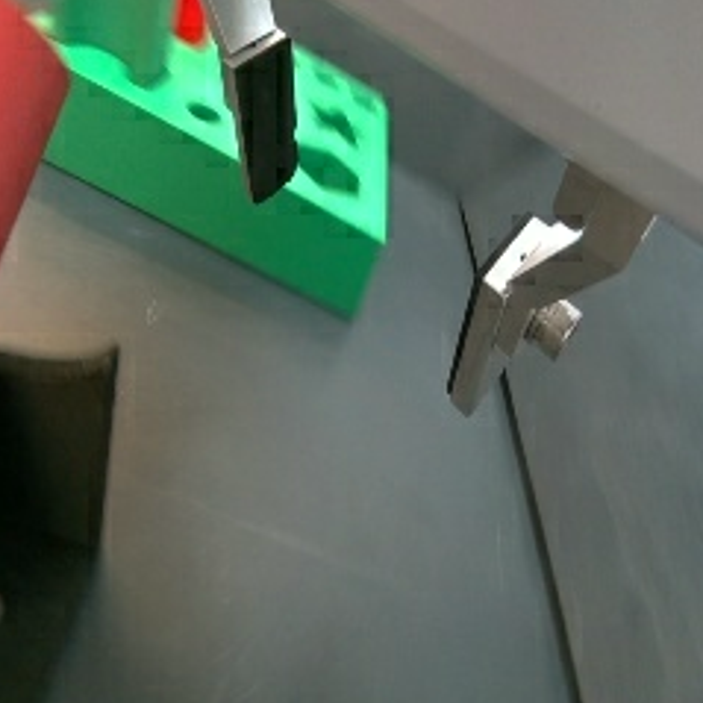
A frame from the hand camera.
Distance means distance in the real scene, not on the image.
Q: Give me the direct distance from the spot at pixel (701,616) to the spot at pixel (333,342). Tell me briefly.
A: Looks like 8.2 inches.
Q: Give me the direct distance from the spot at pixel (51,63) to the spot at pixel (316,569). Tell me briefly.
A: Looks like 6.4 inches.
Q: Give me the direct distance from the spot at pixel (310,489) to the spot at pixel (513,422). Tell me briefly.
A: Looks like 6.6 inches.
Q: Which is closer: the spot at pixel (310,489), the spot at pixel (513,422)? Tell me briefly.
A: It's the spot at pixel (310,489).
